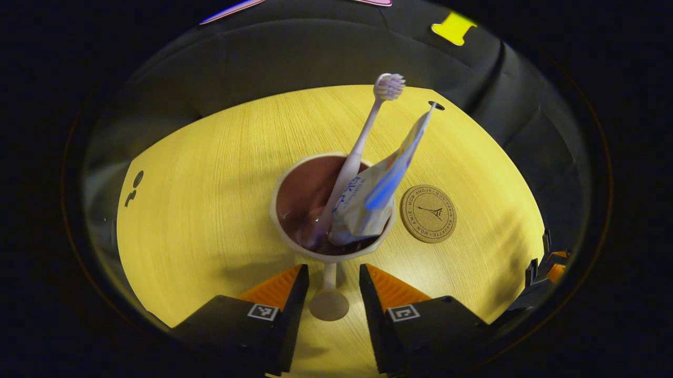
distance from camera to the round coaster located at (428,213)? Answer in a sentence.

The photo places the round coaster located at (428,213) at a depth of 20.7 cm.

Pick the farther one: the surface at (211,98) or the surface at (259,200). Answer in a sentence.

Of the surface at (211,98) and the surface at (259,200), the one sitting further away is the surface at (211,98).

Tell me how far into the scene the wooden desktop located at (200,220) sits, measured from the camera. Answer in a sentence.

The camera is separated from the wooden desktop located at (200,220) by 17.8 cm.

Please determine how far apart the wooden desktop located at (200,220) and the surface at (319,92) are. Answer in a sentence.

The distance from the wooden desktop located at (200,220) to the surface at (319,92) is 39.4 cm.

What is the distance between the camera and the surface at (375,264)? Answer in a sentence.

From the viewpoint of this photo, the surface at (375,264) is 17.6 cm away.

Distance of the surface at (433,237) from the lens? Answer in a sentence.

The distance from the camera to the surface at (433,237) is 19.0 cm.

How distant is the round coaster located at (428,213) from the surface at (375,264)? Answer in a sentence.

A string stretched from the surface at (375,264) to the round coaster located at (428,213) would measure 10.7 cm.

Give the depth of the surface at (261,207) relative to the camera. Answer in a sentence.

The z-distance from the camera to the surface at (261,207) is 19.7 cm.

